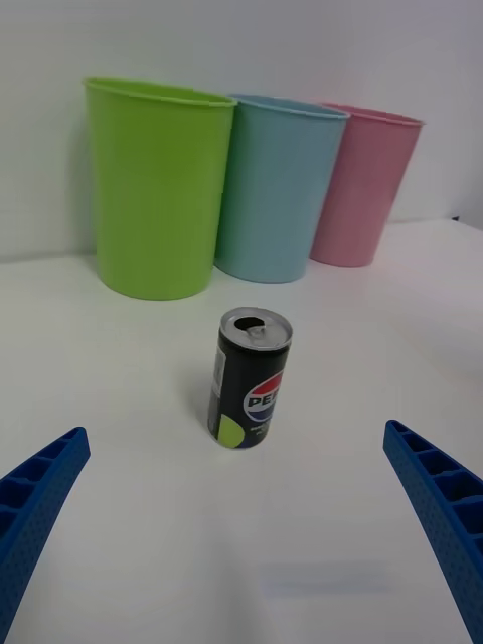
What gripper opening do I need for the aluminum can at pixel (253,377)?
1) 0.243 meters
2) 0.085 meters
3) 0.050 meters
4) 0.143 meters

3)

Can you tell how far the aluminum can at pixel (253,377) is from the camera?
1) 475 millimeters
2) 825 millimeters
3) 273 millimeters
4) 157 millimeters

3)

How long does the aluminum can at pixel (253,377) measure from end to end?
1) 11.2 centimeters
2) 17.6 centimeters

1)

